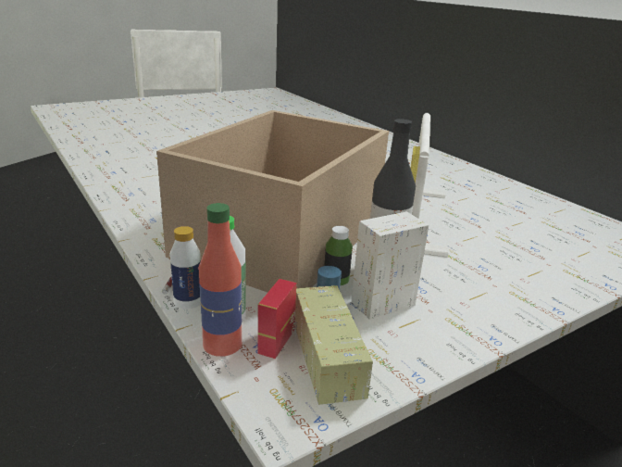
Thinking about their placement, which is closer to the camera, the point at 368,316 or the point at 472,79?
the point at 368,316

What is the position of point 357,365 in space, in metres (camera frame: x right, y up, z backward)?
(0.061, -0.174, -0.678)

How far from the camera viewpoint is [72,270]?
2.098 metres

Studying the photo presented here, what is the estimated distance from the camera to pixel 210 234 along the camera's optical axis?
2.303ft

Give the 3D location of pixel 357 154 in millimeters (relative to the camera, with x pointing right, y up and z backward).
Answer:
(90, 153, -996)

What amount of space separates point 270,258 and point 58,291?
1.392m

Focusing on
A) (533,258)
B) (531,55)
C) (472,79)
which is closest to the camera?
(533,258)

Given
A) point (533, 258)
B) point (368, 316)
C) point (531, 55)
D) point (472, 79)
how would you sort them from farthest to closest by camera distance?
point (472, 79)
point (531, 55)
point (533, 258)
point (368, 316)

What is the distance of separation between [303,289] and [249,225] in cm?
15.5

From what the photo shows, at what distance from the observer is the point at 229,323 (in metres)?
0.751

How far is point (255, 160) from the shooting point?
1216 mm

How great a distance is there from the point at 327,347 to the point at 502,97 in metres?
1.125

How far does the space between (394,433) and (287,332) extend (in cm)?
79.0

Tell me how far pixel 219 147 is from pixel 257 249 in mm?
285

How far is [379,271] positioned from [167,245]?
43.0cm

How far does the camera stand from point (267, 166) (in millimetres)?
1273

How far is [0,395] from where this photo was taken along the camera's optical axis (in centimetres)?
147.9

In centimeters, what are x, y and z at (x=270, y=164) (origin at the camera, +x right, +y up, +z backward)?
(-10.0, 17.2, -128.3)

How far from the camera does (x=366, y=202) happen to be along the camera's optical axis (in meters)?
1.120

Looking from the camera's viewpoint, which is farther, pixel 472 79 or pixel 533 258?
pixel 472 79

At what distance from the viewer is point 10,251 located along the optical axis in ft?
7.232

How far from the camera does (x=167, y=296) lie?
2.971ft
